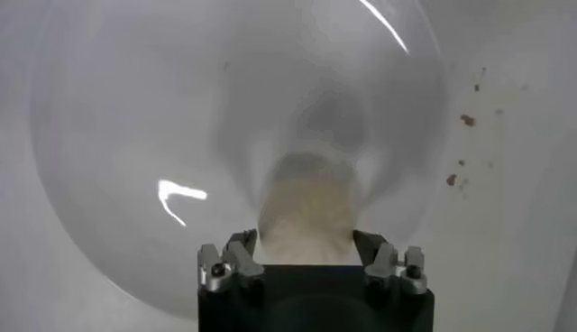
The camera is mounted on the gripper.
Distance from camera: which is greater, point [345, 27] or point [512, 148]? Point [512, 148].
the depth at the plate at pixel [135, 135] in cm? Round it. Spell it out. Twenty-three centimetres.
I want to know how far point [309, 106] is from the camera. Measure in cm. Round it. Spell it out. Twenty-five centimetres.
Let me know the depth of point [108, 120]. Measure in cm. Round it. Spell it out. Twenty-three centimetres.
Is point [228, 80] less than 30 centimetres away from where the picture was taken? Yes.
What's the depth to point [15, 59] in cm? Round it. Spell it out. Twenty-two centimetres.
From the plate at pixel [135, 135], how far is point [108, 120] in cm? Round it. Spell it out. Two centimetres.
